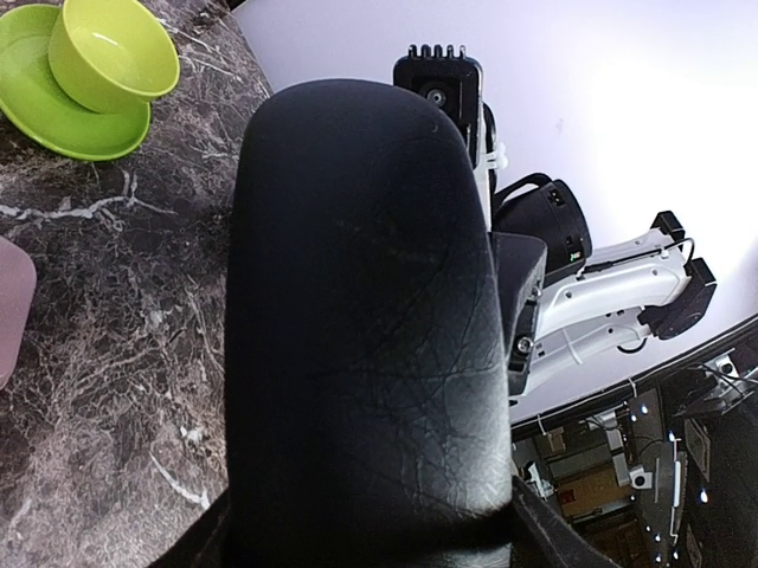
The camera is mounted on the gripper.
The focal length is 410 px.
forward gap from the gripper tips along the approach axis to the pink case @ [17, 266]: 6.4 cm
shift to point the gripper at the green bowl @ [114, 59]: 21.2 cm to the left / 15.4 cm up
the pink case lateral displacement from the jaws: 16.2 cm to the left
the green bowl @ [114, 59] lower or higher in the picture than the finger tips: Higher
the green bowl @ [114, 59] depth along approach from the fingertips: 24.1 cm
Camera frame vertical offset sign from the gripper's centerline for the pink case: Up
